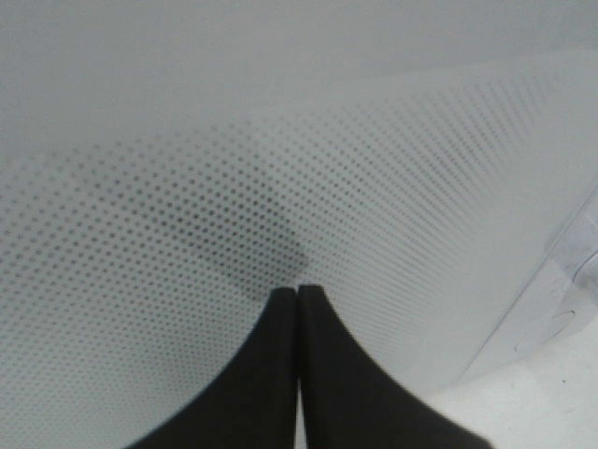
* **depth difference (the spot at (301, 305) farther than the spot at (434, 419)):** 4 cm
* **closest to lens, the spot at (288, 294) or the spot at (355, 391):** the spot at (355, 391)
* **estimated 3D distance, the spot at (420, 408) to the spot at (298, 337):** 3 cm
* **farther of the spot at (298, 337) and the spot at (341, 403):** the spot at (298, 337)
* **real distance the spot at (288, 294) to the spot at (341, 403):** 4 cm
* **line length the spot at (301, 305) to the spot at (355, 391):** 3 cm
